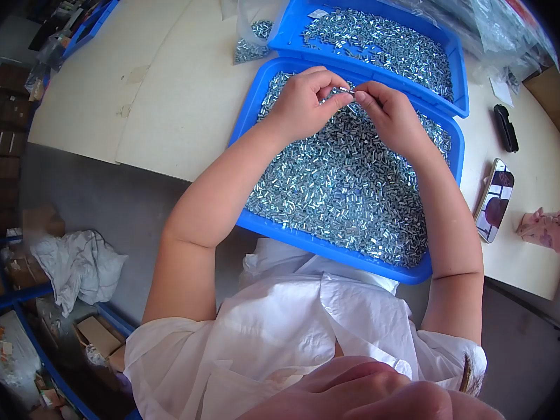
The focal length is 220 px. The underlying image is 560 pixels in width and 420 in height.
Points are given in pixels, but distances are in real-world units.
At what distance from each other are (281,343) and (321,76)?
0.297 metres

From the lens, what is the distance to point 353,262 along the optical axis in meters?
0.313

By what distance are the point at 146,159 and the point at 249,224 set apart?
0.906 feet

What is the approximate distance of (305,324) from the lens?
217 mm

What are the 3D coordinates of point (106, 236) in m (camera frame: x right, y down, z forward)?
(-1.441, 0.202, 1.363)

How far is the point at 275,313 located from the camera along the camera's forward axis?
0.221 meters

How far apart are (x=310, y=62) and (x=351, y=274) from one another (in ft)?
1.328

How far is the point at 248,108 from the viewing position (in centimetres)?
31.9

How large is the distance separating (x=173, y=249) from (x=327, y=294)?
0.214 m

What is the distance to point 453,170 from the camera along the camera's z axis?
0.275 metres

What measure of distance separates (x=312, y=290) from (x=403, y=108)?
25.5 centimetres

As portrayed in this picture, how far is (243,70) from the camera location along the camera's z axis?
358 millimetres

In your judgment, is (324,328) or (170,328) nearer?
(170,328)

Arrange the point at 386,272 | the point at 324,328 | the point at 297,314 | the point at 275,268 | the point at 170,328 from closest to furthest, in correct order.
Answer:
the point at 170,328 < the point at 324,328 < the point at 297,314 < the point at 386,272 < the point at 275,268

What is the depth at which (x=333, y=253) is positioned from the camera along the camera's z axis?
12.56 inches

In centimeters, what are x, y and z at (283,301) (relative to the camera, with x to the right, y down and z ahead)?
(0.5, 11.0, 24.3)

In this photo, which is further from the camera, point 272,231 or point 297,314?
point 272,231

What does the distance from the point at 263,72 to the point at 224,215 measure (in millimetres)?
249

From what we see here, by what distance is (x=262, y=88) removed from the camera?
32.6cm

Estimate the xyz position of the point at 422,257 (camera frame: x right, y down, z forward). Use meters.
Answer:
(0.239, 0.076, 0.298)

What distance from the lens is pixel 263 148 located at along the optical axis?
25.5cm

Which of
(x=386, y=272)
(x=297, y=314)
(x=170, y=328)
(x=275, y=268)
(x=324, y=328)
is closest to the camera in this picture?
(x=170, y=328)

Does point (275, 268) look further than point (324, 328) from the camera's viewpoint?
Yes
